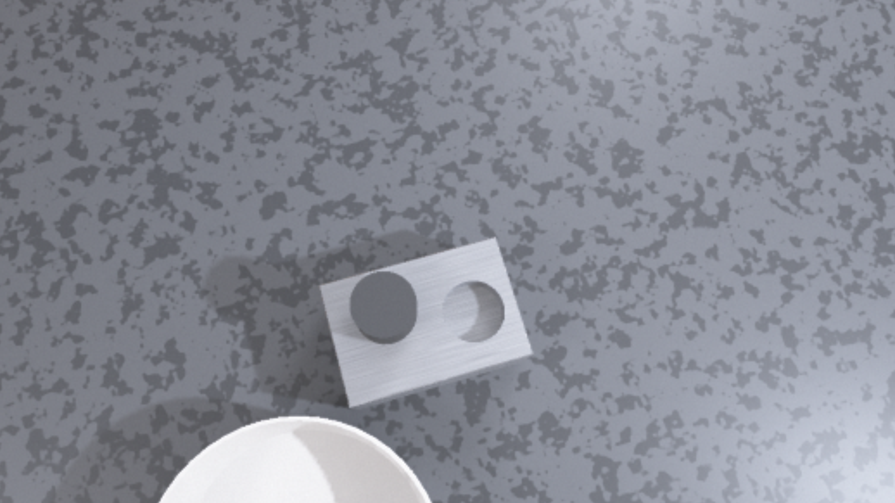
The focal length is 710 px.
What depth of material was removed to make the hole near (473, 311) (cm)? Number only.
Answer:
1.0
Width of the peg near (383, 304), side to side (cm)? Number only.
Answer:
2.6
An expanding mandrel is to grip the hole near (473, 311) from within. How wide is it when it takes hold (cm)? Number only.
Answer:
2.6
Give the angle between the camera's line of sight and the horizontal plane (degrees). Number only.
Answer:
76
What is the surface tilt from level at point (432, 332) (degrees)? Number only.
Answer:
0
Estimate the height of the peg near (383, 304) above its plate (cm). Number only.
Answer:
2.2
